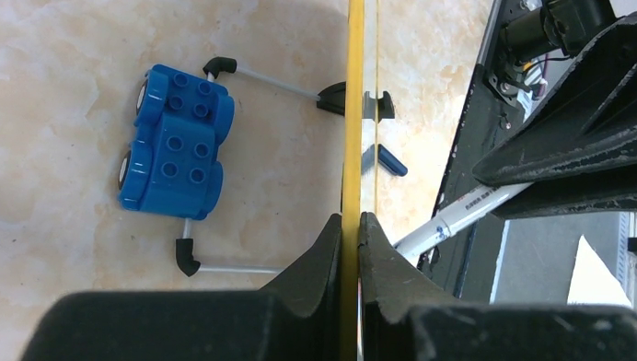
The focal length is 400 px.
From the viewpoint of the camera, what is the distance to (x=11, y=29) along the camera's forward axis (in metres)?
0.24

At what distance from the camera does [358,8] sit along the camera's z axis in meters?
0.15

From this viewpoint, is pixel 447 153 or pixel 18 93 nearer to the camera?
pixel 18 93

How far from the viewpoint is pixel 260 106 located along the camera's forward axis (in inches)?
12.60

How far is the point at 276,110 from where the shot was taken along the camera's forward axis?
1.077 feet

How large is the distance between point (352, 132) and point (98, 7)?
0.22 m

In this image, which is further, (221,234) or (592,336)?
(221,234)

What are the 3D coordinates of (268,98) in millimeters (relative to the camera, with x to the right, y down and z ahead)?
(-40, -67, 325)

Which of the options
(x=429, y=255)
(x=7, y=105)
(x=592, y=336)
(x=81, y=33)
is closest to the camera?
(x=592, y=336)

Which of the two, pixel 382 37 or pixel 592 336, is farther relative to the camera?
pixel 382 37

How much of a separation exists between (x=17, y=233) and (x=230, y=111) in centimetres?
13.7

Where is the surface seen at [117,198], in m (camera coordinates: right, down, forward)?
(-0.116, 0.010, 0.241)

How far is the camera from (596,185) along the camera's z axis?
0.402 ft

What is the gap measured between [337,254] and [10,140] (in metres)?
0.22

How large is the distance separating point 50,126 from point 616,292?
2.691 ft

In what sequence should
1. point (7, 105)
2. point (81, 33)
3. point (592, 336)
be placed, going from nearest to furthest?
point (592, 336)
point (7, 105)
point (81, 33)

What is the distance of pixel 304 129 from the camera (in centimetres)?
34.1

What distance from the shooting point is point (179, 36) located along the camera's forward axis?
0.29 metres

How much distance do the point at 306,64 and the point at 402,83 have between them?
12.2 cm

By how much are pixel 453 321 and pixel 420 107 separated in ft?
1.38

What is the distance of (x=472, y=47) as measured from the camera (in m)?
0.51

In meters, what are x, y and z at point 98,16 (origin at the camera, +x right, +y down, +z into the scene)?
(-0.140, -0.106, 0.263)

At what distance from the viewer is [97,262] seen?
24.6cm
